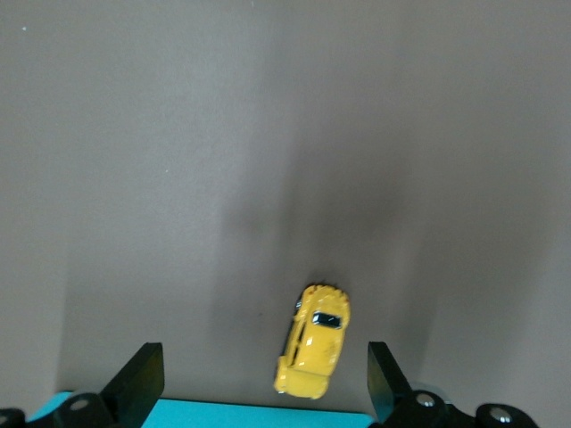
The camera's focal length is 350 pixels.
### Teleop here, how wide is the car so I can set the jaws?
0.042 m.

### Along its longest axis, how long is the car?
0.092 m.

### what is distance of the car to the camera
0.264 m.

